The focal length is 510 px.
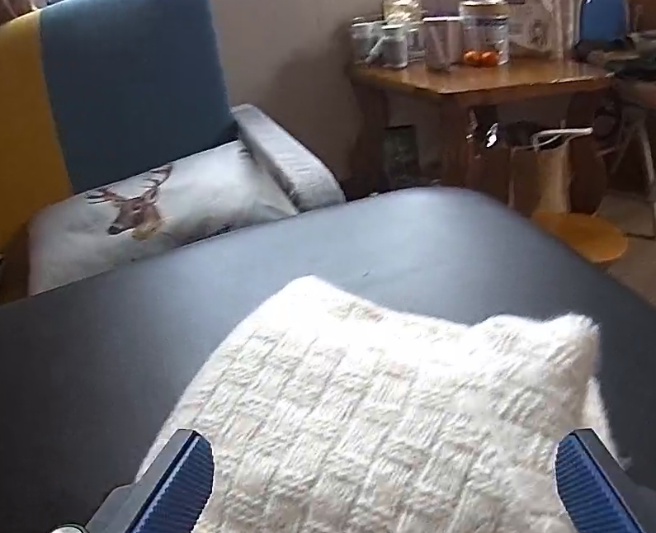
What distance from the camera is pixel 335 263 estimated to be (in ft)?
1.677

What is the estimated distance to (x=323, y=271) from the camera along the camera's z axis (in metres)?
0.501

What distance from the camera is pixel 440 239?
52.3 cm

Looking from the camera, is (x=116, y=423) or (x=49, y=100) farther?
(x=49, y=100)

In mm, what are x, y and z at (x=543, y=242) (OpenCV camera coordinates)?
(223, -27, 494)

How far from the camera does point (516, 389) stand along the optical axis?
0.222 metres

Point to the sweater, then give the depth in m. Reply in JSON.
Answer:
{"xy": [394, 507], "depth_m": 0.190}

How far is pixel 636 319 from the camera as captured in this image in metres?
0.373

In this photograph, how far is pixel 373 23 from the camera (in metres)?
1.249

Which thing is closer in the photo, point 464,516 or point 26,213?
point 464,516

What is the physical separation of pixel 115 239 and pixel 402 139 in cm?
87.6

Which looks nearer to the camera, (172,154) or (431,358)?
(431,358)

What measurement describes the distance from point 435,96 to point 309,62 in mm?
510

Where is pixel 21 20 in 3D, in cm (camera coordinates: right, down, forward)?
(-69.2, -54.5, 87.8)

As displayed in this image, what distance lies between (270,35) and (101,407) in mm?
1173

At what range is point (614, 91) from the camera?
4.097 ft

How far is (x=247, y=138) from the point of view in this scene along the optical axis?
3.192 feet

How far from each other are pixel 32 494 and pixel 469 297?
39.8 cm
